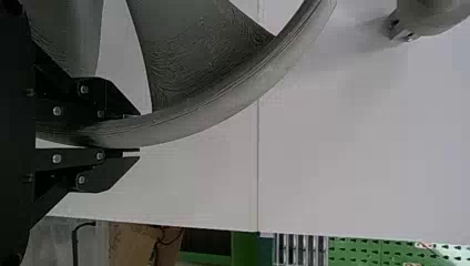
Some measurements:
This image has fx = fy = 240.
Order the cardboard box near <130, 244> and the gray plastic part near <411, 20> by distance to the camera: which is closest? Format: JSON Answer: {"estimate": "gray plastic part"}
